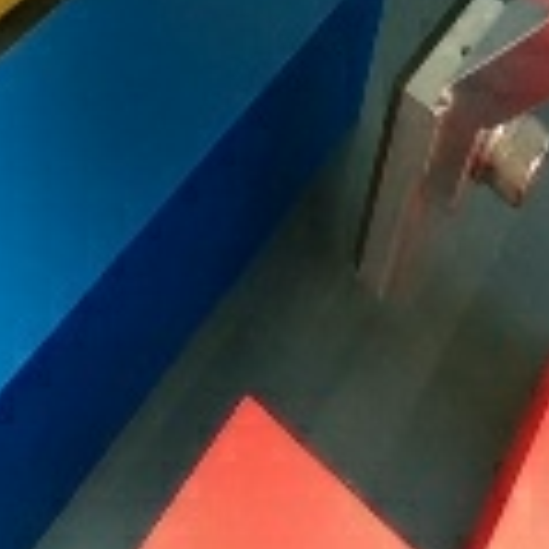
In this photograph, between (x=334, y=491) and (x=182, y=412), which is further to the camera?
(x=182, y=412)

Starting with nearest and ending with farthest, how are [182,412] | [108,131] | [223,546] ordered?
[223,546]
[108,131]
[182,412]

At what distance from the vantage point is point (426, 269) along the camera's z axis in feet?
0.505

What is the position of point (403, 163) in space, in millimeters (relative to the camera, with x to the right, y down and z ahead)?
(20, -13, 119)

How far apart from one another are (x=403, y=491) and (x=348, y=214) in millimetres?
48

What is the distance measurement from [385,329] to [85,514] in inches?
2.49

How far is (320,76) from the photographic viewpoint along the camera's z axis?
0.456 feet

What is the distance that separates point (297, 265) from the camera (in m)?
0.150

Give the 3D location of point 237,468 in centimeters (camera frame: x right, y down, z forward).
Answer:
(-0.5, 1.9, 9.4)

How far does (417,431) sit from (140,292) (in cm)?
5.6

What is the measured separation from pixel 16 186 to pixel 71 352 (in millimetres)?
21

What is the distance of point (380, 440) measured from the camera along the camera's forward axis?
134mm

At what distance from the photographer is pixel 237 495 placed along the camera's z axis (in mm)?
93

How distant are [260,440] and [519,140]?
0.054 m

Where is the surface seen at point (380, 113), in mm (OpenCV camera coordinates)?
(25, -29, 174)

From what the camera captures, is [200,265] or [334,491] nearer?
[334,491]

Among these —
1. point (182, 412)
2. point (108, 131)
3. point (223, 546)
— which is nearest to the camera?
point (223, 546)

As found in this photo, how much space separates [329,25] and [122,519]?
0.075m

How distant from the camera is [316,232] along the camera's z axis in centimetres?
15.5

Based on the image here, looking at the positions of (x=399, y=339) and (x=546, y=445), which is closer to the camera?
(x=546, y=445)

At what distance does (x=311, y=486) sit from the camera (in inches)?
3.73

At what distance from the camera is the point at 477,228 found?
0.527 ft

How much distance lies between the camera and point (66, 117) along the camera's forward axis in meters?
0.111
